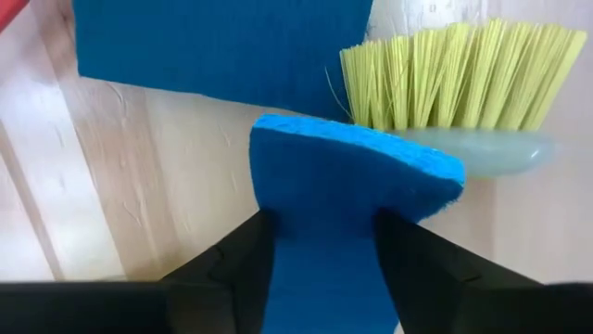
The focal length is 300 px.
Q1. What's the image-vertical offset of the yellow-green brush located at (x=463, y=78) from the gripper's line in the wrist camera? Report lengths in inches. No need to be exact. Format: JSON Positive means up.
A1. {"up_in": 2}

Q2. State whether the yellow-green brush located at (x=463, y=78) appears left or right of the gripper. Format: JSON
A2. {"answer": "right"}

